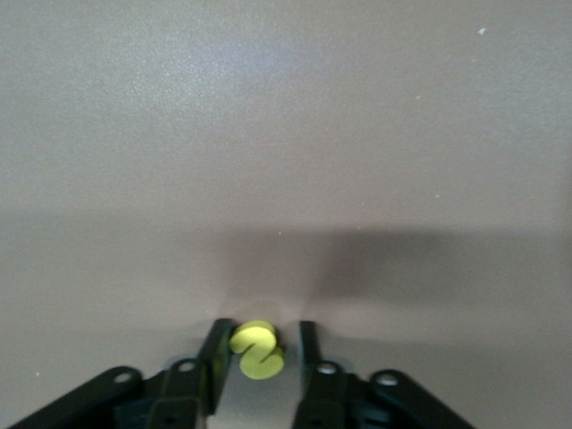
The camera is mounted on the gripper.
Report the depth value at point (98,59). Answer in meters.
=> 0.143 meters.
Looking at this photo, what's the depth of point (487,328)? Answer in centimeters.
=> It's 15.3 centimeters away.
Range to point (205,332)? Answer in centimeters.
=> Looks like 15.8 centimeters.
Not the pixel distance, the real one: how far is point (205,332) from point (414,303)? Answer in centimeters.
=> Straight line: 9.5 centimeters.
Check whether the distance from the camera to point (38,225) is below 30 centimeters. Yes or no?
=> Yes
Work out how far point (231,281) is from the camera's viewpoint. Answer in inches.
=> Close to 6.1 inches.
